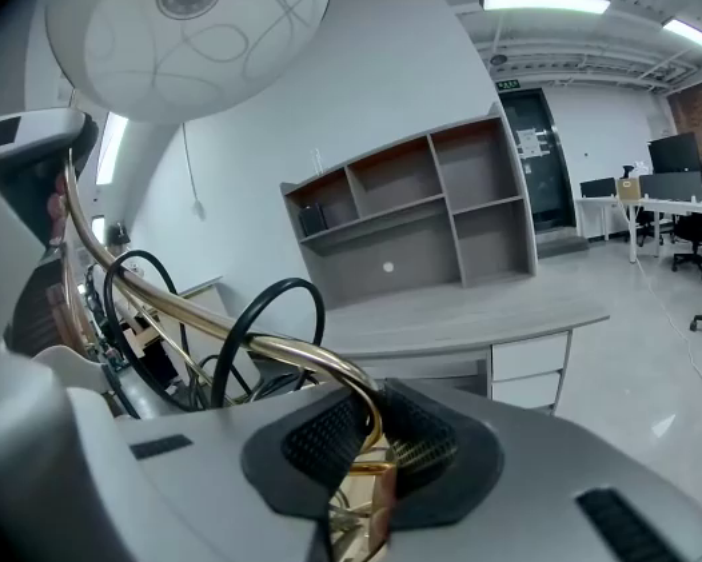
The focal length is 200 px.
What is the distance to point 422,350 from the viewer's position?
41.7 cm

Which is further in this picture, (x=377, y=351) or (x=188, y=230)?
(x=188, y=230)

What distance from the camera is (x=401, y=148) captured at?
59.7 cm

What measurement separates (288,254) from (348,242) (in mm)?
369

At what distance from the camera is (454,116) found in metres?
0.55

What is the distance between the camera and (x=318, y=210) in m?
0.79

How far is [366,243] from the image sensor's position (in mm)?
841

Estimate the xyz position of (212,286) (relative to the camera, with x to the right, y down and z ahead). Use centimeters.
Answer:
(-86.1, 3.3, 114.8)

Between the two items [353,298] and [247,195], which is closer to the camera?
[353,298]

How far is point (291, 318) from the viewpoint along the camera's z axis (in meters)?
1.20

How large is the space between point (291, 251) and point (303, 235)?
0.23m

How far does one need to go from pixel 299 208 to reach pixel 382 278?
18.45 inches

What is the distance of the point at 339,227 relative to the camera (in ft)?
2.41

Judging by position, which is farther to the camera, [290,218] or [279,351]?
[290,218]

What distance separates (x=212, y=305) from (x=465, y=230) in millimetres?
1392

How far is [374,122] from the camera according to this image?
2.206 ft

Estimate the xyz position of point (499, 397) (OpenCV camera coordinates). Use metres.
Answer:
(0.381, 0.308, 0.400)

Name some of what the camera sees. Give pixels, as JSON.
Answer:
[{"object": "globe", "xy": [191, 23]}]
